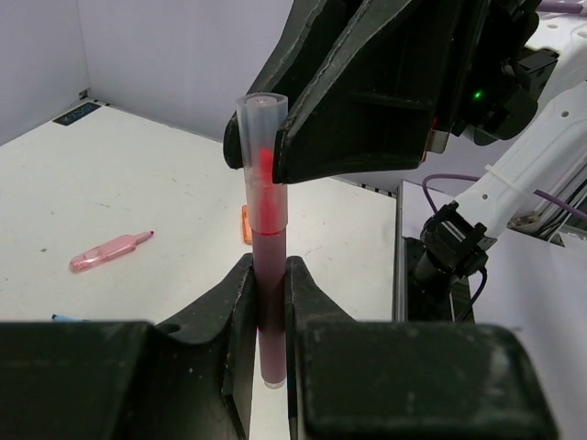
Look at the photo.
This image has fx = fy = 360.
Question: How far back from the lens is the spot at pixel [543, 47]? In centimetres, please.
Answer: Looks like 26.7 centimetres.

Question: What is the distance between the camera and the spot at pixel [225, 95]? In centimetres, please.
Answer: I'd estimate 75.5 centimetres.

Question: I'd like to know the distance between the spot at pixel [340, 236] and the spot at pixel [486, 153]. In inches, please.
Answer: Roughly 14.2 inches in a straight line.

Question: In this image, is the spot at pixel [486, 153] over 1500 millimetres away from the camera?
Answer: nope

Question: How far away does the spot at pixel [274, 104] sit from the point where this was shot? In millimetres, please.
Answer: 94 millimetres or so.

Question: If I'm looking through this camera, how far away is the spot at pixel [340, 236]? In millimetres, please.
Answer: The spot at pixel [340, 236] sits about 620 millimetres away.

